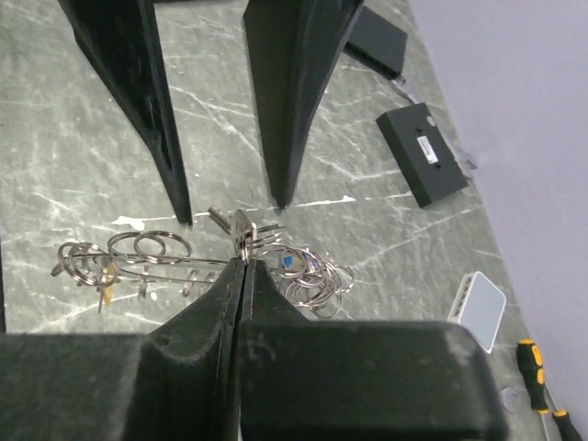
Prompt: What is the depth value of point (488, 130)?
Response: 27.5 in

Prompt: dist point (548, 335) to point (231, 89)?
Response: 24.0 in

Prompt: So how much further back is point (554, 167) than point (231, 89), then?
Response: 3.4 in

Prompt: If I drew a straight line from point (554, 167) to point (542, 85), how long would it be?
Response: 4.9 in

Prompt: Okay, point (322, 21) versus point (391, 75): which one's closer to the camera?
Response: point (322, 21)

